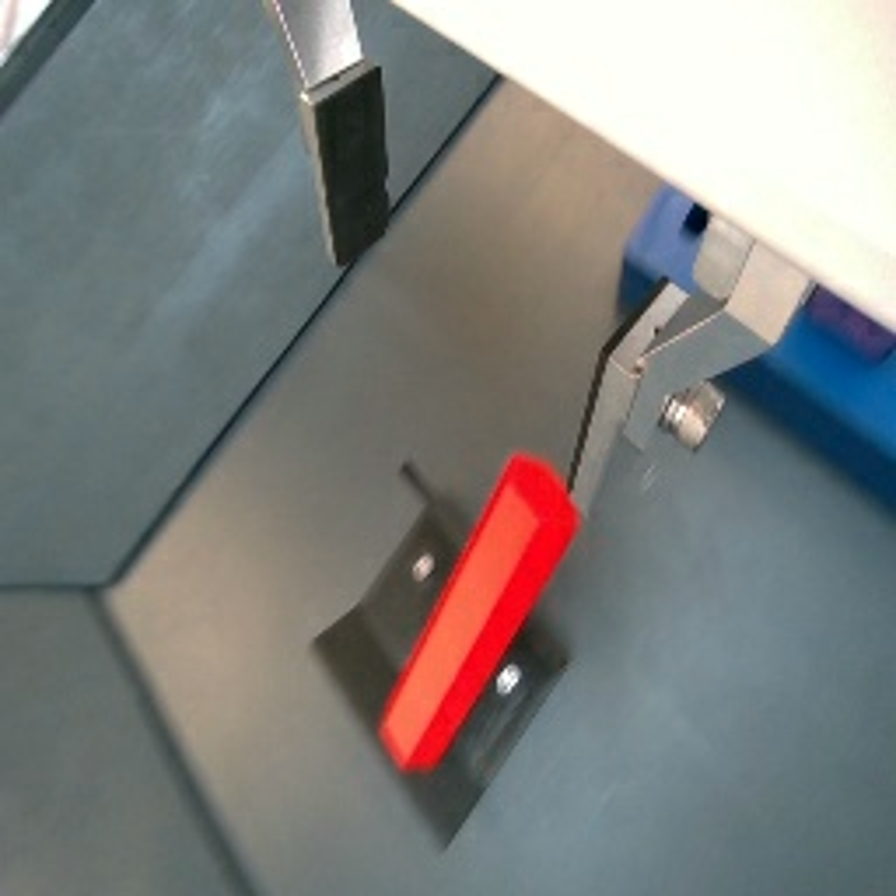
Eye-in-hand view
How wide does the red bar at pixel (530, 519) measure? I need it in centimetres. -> 3.8 centimetres
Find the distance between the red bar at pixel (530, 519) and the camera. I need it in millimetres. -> 240 millimetres
